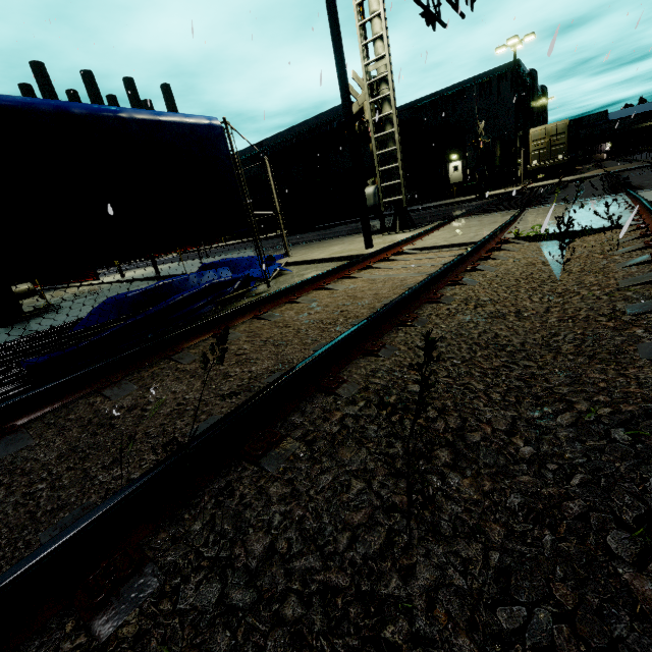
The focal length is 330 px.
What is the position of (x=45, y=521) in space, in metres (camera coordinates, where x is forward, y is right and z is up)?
(1.56, -1.34, -0.93)

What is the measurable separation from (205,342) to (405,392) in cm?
253

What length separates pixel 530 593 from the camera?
0.99m

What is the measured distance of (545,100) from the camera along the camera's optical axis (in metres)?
45.8

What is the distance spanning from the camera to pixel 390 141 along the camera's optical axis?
33.2 feet

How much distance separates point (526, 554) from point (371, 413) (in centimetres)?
90

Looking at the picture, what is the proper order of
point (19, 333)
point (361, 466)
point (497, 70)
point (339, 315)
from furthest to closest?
1. point (497, 70)
2. point (19, 333)
3. point (339, 315)
4. point (361, 466)

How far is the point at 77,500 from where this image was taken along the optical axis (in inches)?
65.0

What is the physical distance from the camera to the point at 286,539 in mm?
1231

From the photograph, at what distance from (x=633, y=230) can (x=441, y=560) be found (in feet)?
19.5

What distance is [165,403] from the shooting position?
248 cm

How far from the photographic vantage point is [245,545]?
1.22m

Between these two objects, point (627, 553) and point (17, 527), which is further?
point (17, 527)

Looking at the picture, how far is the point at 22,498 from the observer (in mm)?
1758

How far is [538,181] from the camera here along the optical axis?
2811 centimetres

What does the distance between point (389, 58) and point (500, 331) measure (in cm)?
991

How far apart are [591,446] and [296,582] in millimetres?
1345

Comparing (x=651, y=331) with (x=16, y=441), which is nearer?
(x=651, y=331)

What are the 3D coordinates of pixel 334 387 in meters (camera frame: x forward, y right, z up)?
(2.06, 0.05, -0.39)

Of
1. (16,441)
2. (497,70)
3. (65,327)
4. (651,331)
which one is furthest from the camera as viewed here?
(497,70)

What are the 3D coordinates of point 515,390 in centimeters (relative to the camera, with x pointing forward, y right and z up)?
(194, 113, -38)

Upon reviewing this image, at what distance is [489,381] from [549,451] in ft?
2.01

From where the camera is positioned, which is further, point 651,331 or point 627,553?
point 651,331
